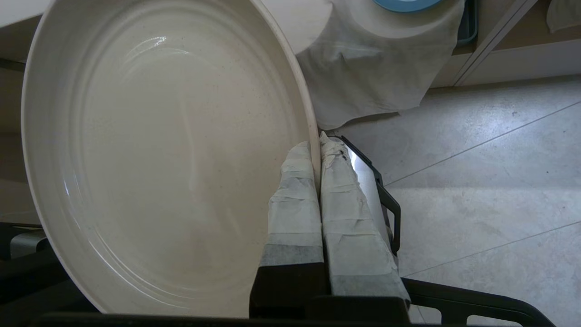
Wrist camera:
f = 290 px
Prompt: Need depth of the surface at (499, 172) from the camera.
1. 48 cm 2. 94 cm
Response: 2.

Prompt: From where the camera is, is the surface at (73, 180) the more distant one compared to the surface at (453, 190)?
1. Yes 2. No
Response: 2.

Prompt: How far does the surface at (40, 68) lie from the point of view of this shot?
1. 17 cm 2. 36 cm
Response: 1.

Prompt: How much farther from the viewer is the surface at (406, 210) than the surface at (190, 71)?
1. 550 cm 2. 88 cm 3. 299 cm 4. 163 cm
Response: 2.

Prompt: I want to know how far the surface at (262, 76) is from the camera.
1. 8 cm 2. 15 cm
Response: 2.

